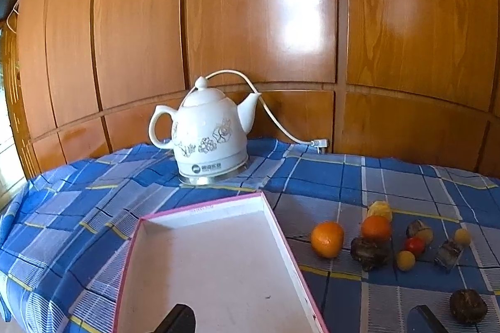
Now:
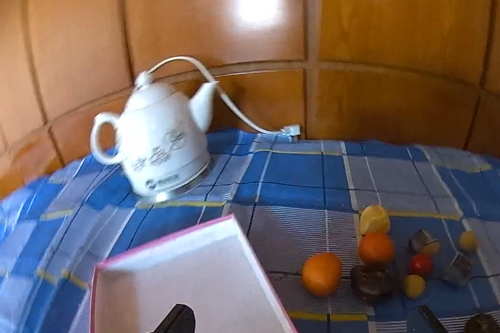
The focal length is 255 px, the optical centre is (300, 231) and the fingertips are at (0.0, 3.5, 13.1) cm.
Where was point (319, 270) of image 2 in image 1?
[324, 233]
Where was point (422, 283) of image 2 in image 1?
[413, 259]
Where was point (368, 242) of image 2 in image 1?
[369, 222]
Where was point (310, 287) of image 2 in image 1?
[316, 247]
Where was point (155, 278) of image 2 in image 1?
[191, 234]
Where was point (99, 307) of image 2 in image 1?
[136, 251]
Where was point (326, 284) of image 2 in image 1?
[329, 245]
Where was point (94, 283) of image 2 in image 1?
[135, 233]
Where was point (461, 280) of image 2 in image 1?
[449, 260]
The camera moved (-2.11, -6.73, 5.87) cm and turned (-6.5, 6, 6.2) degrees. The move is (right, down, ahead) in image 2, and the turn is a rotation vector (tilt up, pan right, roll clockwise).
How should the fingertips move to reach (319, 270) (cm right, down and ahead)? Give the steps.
Same point in image 1: (324, 233)
Lens distortion: small
With the camera's turn undone = (324, 233) rotated by (6.5, -6, -6.2) degrees = (296, 203)
Parallax in y = 203 - 270 = -67 px
Pixels from centre = 203 - 231 = -28 px
Depth = (focal length · move down - pixels from centre · move ahead) / parallax = (255 · (-6.73) - (-28) · 5.87) / (-67) = (-1716.15 - (-164.36)) / (-67) = -1551.79 / (-67) = 23.2 cm
Right of the camera = (x - centre x) · depth / focal length = (319 - 300) · 23.2 / 255 = 1.7 cm
Down from the camera = (y - centre y) · depth / focal length = (270 - 231) · 23.2 / 255 = 3.5 cm
From the fingertips = (right, down, depth) - fingertips = (1.7, 3.5, 23.2) - (0.0, 3.5, 13.1) = (1.7, 0.0, 10.1) cm
If I closed now, would that point be between the fingertips? no
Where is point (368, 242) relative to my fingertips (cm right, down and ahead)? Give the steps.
Same point in image 1: (369, 222)
Lens distortion: small
With the camera's turn undone = (369, 222) rotated by (6.5, -6, -6.2) degrees = (339, 187)
Parallax in y = 187 - 242 = -55 px
Pixels from centre = 187 - 231 = -44 px
Depth = (focal length · move down - pixels from centre · move ahead) / parallax = (255 · (-6.73) - (-44) · 5.87) / (-55) = (-1716.15 - (-258.28)) / (-55) = -1457.87 / (-55) = 26.5 cm
Right of the camera = (x - centre x) · depth / focal length = (368 - 300) · 26.5 / 255 = 7.1 cm
Down from the camera = (y - centre y) · depth / focal length = (242 - 231) · 26.5 / 255 = 1.1 cm
From the fingertips = (right, down, depth) - fingertips = (7.1, 1.1, 26.5) - (0.0, 3.5, 13.1) = (7.1, -2.4, 13.4) cm
If I closed now, would that point be between the fingertips? no
